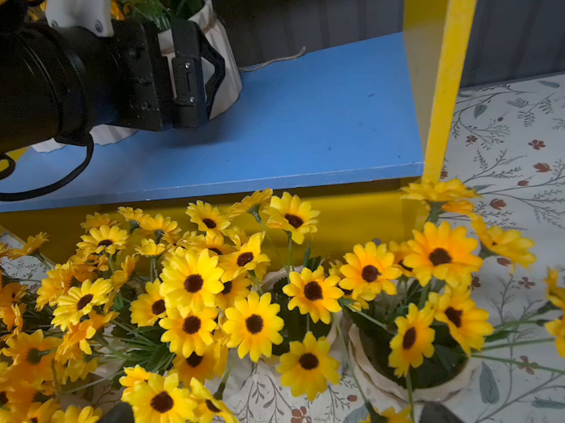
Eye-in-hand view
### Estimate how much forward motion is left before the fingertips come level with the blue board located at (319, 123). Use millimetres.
Looks like 223 millimetres.

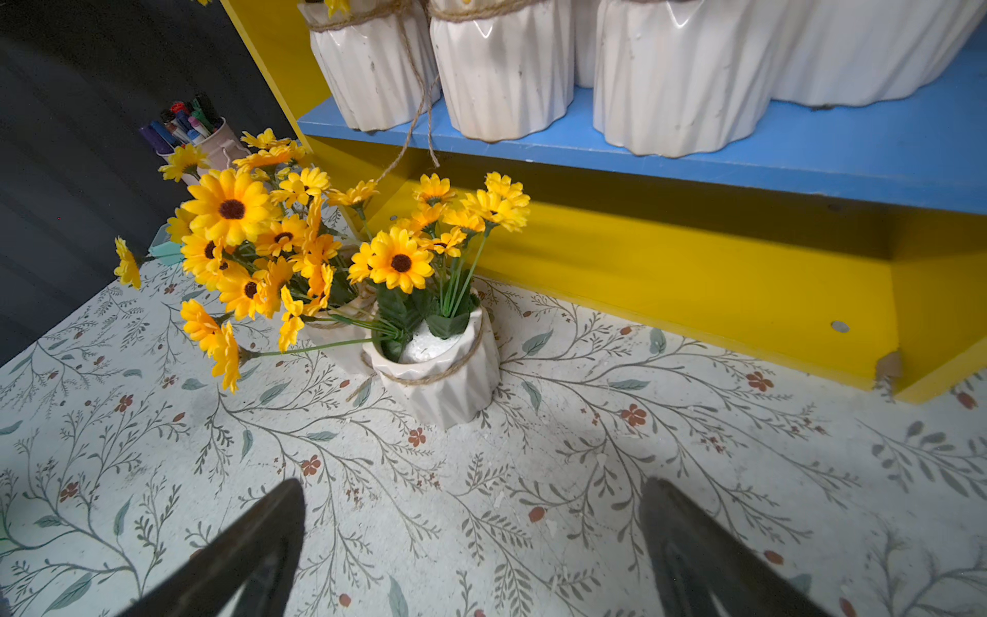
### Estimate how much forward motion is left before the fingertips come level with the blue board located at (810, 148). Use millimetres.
Looks like 123 millimetres.

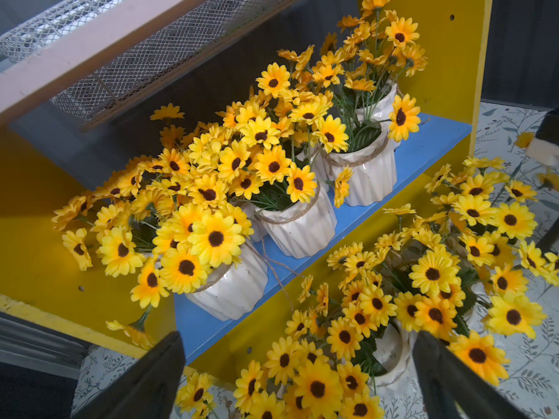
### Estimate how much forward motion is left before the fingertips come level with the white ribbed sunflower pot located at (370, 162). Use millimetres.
Looks like 204 millimetres.

